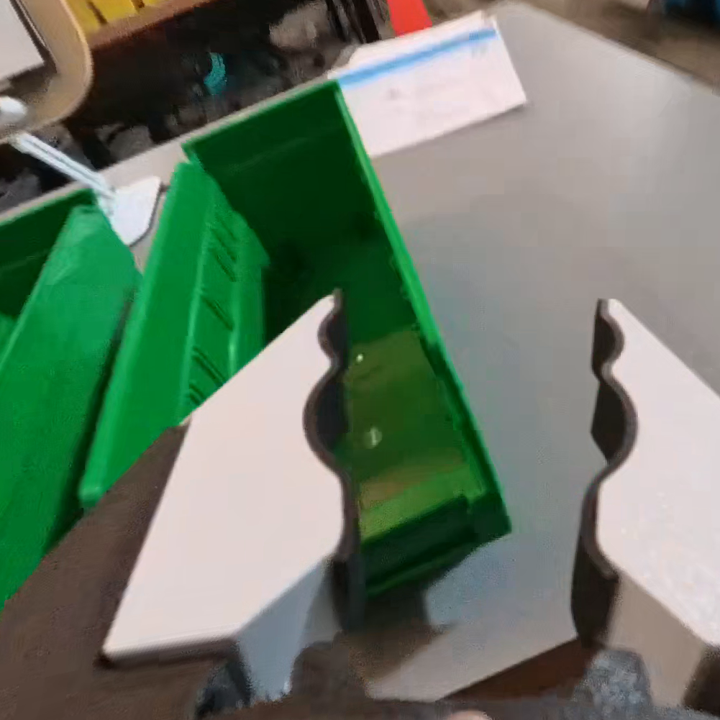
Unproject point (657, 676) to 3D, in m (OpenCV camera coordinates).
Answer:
(0.035, 0.037, 0.063)

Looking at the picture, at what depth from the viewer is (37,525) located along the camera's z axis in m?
0.235

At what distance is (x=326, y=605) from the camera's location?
0.241 ft

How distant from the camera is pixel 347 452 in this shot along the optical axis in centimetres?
28.2

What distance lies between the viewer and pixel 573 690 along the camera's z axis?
0.196 meters

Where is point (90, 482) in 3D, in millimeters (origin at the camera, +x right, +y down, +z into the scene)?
(-73, 35, 185)

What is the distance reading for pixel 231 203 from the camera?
0.402 meters

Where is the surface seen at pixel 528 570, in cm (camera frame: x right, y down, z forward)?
(6.3, 7.7, 20.4)

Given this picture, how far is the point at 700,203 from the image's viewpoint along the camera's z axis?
29.7 cm

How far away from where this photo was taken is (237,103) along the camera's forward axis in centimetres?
367.1

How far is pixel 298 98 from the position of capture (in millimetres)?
369

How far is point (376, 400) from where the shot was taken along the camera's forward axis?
29.9 cm

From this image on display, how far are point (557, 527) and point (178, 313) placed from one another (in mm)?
182
